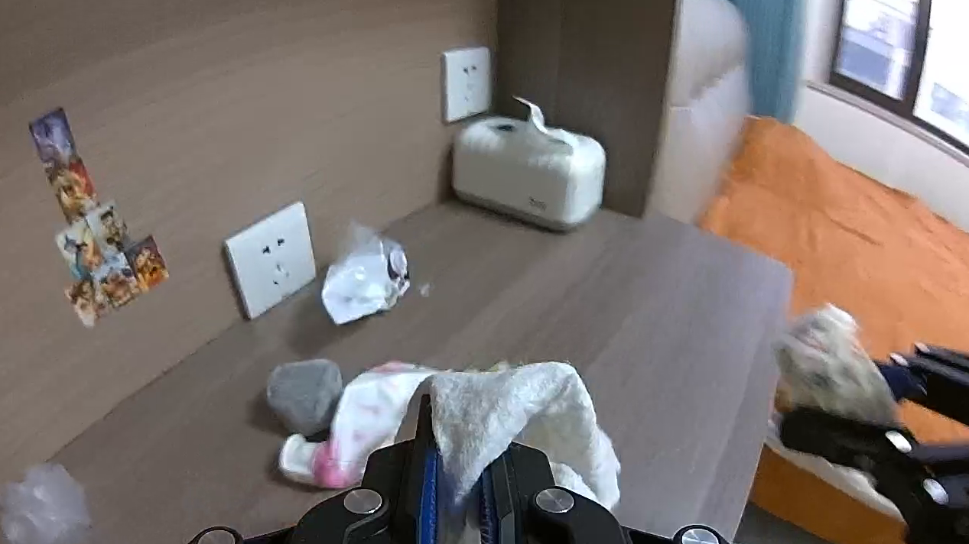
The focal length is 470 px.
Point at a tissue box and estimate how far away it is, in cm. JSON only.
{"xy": [536, 173], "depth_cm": 49.5}
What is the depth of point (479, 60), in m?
0.527
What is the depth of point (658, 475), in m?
0.283
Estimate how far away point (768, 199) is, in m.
1.182
